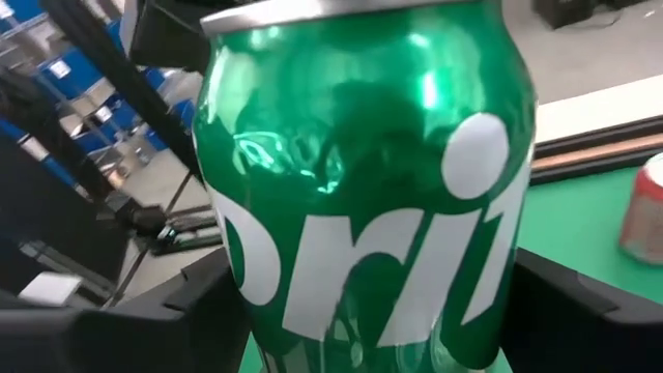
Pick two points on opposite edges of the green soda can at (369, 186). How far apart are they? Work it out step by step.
Physical size ≈ 6.1 cm
Edges: (207, 186), (525, 186)
Size in the image = 525 - 207 = 318 px
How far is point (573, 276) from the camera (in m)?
0.072
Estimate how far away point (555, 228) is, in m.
0.442
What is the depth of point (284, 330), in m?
0.068
